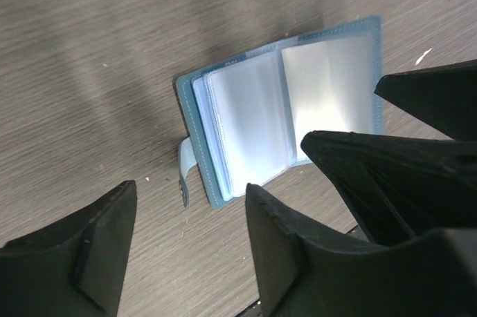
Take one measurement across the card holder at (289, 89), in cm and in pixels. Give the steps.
Actual size ~ 16.3 cm
Edges: (180, 149), (380, 75)
Apparent size = sqrt((380 - 180)**2 + (149 - 75)**2) = 213 px
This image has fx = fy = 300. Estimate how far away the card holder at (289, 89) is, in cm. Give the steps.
Depth = focal length * actual size / apparent size = 300 * 16.3 / 213 = 23.0 cm
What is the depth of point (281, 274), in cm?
8.7
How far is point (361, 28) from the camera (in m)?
0.213
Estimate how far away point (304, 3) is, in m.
0.225
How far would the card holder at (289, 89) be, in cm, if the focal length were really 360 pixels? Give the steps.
Depth = focal length * actual size / apparent size = 360 * 16.3 / 213 = 27.5 cm
